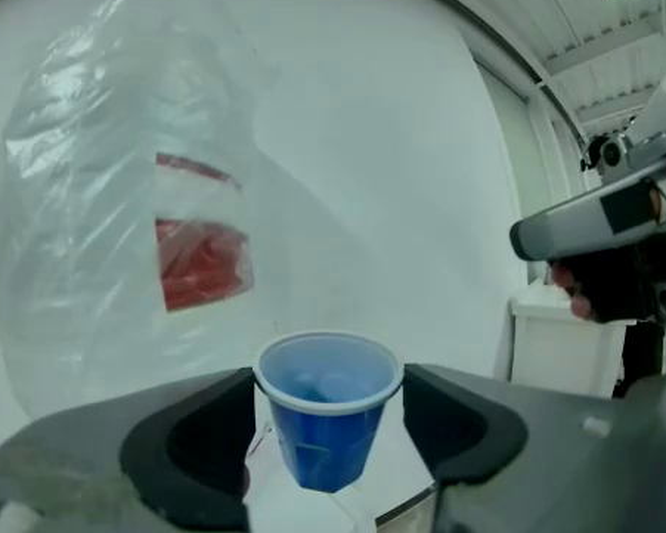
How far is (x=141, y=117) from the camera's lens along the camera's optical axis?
33.1 cm

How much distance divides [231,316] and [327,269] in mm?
229

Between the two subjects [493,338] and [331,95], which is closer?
[331,95]

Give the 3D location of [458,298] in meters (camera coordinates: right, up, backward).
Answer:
(0.415, -0.110, -0.689)

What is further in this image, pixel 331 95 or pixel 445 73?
pixel 445 73

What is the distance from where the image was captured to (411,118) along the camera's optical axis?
25.98 inches

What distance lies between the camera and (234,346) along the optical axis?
0.416 m

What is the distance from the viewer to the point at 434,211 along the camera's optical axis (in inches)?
26.22

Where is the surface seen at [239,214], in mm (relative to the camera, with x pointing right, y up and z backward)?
(-192, 106, -428)

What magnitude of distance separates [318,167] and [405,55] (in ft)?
2.510

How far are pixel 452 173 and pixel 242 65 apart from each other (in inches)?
30.01

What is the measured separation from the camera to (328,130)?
52.3 cm

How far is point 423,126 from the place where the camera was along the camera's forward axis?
683 millimetres

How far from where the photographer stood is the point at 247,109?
1.433ft

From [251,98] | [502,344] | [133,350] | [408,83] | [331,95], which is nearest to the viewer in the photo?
[133,350]

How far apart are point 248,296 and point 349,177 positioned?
372 mm

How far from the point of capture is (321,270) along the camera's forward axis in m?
0.497
